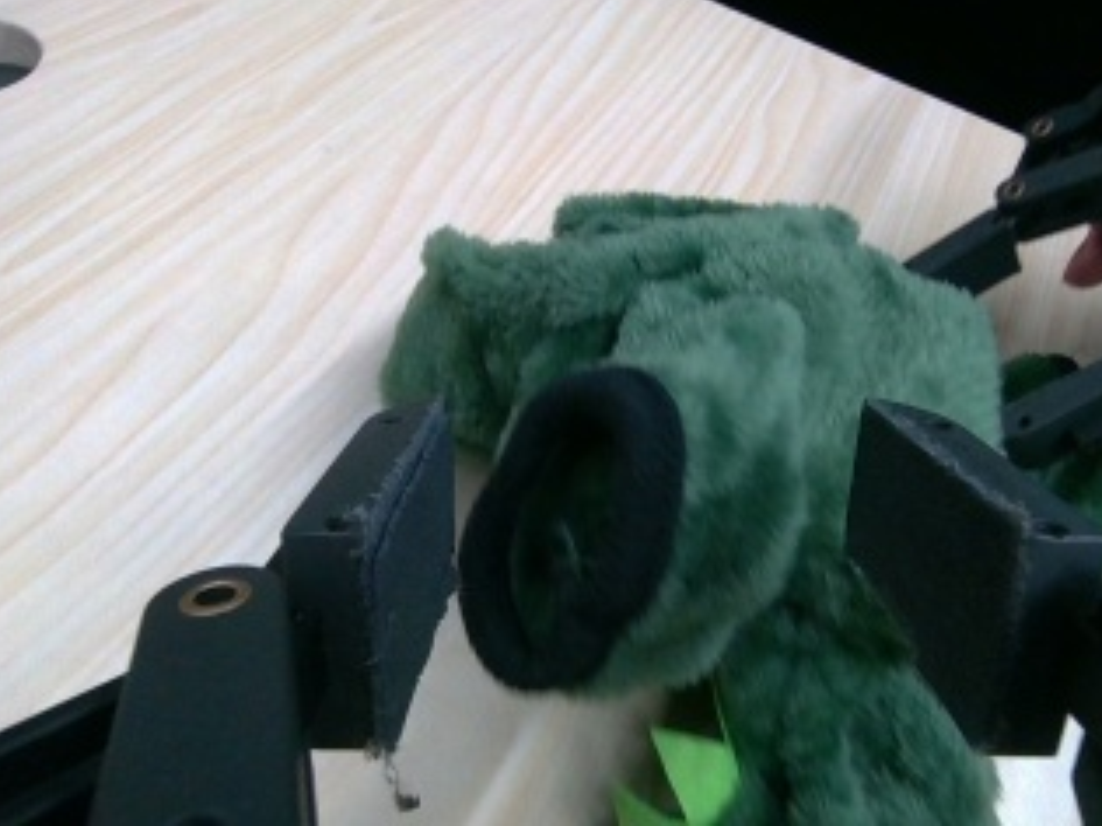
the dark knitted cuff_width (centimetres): 2.8
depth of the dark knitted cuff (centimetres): 12.1
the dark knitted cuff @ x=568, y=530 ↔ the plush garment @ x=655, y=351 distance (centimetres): 3.5
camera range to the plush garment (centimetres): 13.2
